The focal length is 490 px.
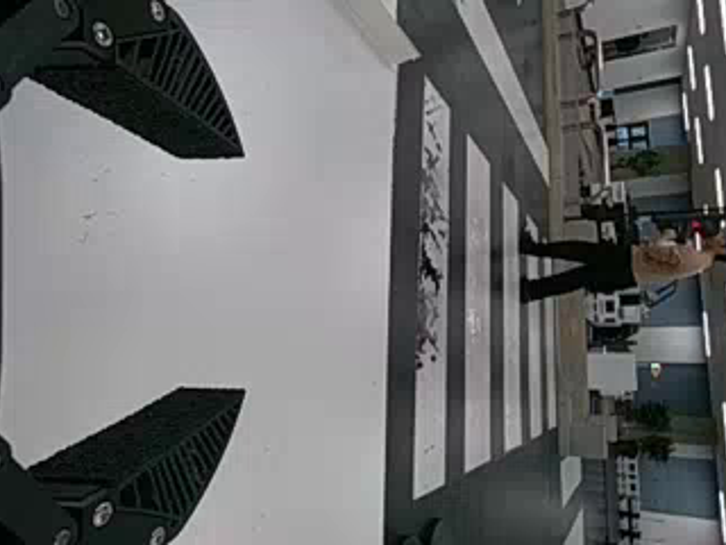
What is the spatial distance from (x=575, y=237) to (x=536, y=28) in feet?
9.207

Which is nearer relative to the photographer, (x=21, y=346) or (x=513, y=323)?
(x=21, y=346)

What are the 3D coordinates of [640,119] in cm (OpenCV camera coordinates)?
(815.9, -451.2, 1364.3)

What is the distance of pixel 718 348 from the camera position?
10.637 metres

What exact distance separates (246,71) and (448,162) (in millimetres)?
2712

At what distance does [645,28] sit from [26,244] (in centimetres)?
1524.2

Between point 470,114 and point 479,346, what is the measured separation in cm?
166.2

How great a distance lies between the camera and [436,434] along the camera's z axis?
8.637 feet

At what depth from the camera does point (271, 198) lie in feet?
1.505

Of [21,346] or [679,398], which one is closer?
[21,346]

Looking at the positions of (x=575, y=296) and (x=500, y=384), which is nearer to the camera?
(x=500, y=384)

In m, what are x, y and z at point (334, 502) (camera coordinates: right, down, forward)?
(-0.028, 0.235, 0.507)

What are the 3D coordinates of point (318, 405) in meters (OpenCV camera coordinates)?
(-0.043, 0.132, 0.496)

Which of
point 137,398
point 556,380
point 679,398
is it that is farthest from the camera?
point 679,398

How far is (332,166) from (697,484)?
15538 mm

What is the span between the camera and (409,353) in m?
2.398

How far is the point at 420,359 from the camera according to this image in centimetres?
249.7

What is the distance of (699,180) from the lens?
11.289 metres

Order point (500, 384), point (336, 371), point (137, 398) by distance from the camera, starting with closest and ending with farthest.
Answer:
point (137, 398) → point (336, 371) → point (500, 384)

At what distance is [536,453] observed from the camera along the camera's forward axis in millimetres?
4724

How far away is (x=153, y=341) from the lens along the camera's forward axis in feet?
1.145

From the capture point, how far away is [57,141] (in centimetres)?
30.5

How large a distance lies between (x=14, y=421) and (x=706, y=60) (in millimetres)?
12588
